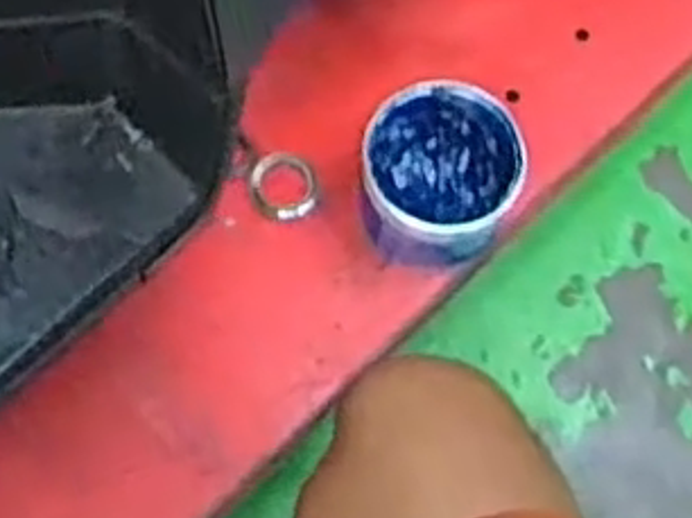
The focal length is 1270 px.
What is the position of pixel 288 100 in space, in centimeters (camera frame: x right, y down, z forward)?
(-4.3, -11.8, 94.4)

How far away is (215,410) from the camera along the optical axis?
2.813 feet

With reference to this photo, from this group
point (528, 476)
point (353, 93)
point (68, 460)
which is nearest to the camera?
point (528, 476)

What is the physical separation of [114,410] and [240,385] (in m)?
0.086

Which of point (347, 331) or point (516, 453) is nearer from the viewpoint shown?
point (516, 453)

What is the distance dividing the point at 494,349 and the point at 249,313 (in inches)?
9.34

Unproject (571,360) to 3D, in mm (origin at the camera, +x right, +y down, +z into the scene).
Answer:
(174, 78, 1004)

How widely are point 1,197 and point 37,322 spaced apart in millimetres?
67

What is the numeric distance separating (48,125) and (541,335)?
0.505 metres

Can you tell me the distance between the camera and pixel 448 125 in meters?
0.845

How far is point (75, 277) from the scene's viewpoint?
59.7 centimetres

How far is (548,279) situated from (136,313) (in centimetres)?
34.3

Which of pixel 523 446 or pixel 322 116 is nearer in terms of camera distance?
pixel 523 446

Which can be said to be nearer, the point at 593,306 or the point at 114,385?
the point at 114,385

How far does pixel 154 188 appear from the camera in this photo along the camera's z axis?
2.019 feet

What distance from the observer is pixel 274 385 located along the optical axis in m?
0.861

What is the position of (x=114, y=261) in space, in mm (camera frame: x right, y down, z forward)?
(-110, 1, 601)

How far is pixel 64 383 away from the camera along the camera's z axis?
33.39 inches

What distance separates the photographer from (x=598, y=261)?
100.2 centimetres

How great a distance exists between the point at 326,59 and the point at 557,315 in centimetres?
27.2

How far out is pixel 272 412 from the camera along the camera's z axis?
86.0cm

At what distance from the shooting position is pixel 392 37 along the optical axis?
924 mm

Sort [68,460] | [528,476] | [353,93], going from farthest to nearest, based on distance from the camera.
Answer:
[353,93] > [68,460] > [528,476]
